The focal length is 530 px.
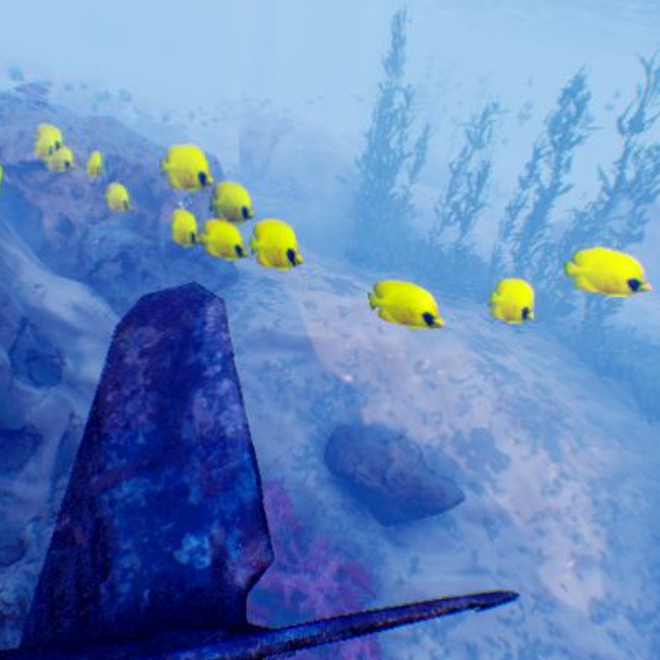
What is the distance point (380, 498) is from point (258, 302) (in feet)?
17.2

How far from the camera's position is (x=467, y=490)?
1127cm

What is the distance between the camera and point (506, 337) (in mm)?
16556

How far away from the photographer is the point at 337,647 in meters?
8.42

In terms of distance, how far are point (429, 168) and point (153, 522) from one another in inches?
1512

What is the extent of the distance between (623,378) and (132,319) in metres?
15.7

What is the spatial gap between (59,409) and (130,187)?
7.10 meters

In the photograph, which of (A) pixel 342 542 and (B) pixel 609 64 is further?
(B) pixel 609 64

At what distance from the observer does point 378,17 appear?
2903 inches

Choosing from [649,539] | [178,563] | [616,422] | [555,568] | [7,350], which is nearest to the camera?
[178,563]

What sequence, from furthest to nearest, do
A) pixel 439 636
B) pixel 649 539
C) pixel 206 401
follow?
pixel 649 539
pixel 439 636
pixel 206 401

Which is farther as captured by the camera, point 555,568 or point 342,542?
point 555,568

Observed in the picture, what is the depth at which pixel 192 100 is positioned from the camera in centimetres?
4559

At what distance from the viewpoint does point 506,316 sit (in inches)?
223

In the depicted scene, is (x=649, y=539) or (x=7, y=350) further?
(x=649, y=539)

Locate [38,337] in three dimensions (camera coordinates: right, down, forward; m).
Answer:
(-4.58, 0.11, 7.96)

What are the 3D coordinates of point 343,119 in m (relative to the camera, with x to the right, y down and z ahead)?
(1.56, -25.66, 62.64)

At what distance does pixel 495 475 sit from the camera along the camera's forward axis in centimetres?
1164

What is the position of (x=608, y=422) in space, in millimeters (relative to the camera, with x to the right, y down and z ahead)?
(6902, 2276, 13747)

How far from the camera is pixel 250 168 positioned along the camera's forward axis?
2428 cm

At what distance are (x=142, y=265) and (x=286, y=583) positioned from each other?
6.92m

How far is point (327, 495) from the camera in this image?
34.3 feet

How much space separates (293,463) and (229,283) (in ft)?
15.7
